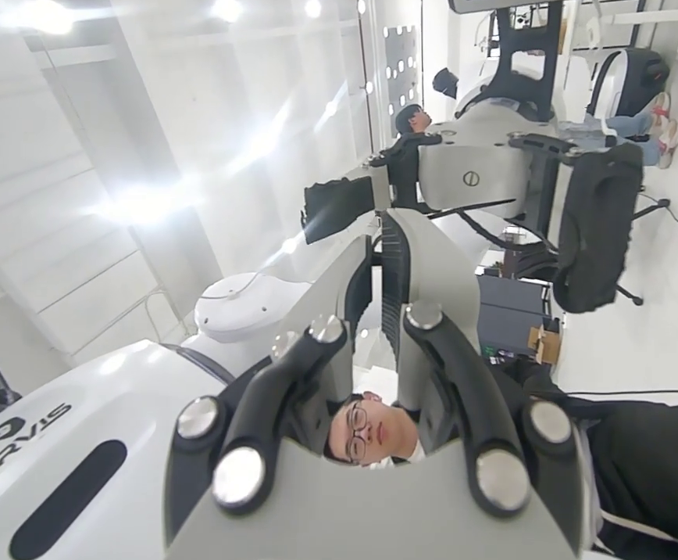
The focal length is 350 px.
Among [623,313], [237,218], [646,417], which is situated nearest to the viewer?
[646,417]

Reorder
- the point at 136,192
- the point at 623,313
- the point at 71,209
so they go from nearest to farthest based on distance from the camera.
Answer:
the point at 623,313, the point at 71,209, the point at 136,192

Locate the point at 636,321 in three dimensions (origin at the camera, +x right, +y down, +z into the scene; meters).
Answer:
(1.985, 0.271, 2.169)

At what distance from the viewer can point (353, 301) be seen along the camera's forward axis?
102mm

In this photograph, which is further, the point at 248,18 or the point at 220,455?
the point at 248,18

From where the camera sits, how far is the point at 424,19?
508.6 cm

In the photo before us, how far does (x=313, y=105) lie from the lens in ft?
16.687

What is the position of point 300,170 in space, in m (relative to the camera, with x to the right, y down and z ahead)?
(-0.557, -1.682, 5.166)

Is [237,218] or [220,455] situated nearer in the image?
[220,455]

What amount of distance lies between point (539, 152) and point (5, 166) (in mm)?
3832

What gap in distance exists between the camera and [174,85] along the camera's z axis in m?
3.565

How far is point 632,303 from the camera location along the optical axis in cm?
224.8

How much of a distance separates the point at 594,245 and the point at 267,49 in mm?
5226

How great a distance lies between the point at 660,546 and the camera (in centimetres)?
72.9

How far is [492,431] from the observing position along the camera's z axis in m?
0.066

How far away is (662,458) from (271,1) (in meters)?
5.546

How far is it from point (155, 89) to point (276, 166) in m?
1.709

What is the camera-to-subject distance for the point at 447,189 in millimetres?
183

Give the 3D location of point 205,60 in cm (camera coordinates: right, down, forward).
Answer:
(-148.6, -247.3, 374.8)

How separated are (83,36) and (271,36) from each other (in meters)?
2.069

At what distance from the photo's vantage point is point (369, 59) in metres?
5.727

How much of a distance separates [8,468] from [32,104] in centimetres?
368.1

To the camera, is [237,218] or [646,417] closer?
[646,417]
